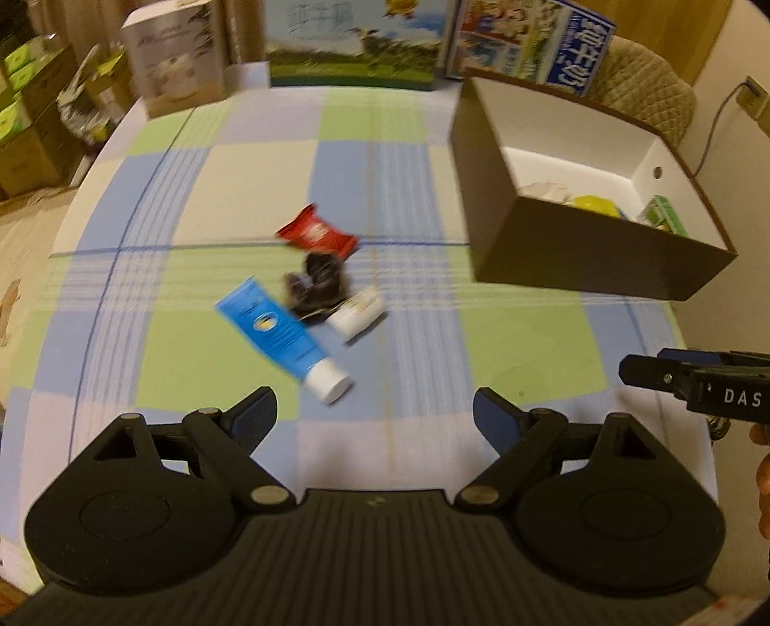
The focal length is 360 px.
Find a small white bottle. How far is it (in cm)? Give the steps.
Position in the image: (358, 313)
Edges: (336, 332), (380, 293)
Size in pixels = sqrt((380 - 336)**2 + (332 - 293)**2) = 59 px
Actual size ~ 4.9 cm
Distance from the camera = focal length * actual size / size in pixels = 360 * 4.9 / 59 = 29.9 cm
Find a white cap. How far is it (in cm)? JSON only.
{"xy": [327, 380], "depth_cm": 25.6}
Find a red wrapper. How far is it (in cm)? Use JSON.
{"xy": [315, 234], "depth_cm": 33.0}
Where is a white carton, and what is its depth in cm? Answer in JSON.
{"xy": [176, 58], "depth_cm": 36.7}
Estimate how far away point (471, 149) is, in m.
0.352
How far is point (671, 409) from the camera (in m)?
0.291
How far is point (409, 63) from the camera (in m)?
0.476
